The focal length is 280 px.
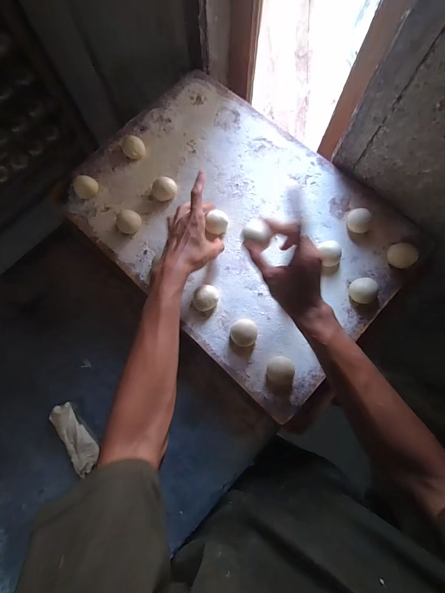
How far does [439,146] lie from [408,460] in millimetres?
422

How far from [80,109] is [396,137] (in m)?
1.542

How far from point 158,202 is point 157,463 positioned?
43.6 centimetres

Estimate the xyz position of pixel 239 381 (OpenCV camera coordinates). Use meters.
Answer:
(0.028, 0.140, 0.465)

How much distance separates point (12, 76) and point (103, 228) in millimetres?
1217

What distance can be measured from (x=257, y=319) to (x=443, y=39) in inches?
16.47

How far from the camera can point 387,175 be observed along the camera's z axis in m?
0.495

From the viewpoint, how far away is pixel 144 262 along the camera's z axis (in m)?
0.515

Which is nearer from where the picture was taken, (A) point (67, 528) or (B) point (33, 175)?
(A) point (67, 528)

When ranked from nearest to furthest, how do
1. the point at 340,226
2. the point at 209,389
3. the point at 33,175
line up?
1. the point at 340,226
2. the point at 209,389
3. the point at 33,175

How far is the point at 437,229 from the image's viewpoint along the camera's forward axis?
50.0cm

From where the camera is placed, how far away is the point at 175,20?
58.7 centimetres

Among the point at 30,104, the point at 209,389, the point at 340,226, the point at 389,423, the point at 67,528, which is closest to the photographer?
the point at 67,528

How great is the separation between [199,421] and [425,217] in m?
0.569

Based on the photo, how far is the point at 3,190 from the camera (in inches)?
58.86

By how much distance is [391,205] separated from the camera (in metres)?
0.526

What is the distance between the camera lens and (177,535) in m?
0.492

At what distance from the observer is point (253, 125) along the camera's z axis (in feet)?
1.889

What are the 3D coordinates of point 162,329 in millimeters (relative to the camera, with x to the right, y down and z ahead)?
(-79, 44, 375)

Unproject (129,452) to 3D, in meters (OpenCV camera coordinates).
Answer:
(-0.102, 0.172, 0.312)

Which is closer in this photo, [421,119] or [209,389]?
[421,119]

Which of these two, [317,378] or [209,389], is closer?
[317,378]

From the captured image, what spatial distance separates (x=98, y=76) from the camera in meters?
1.026
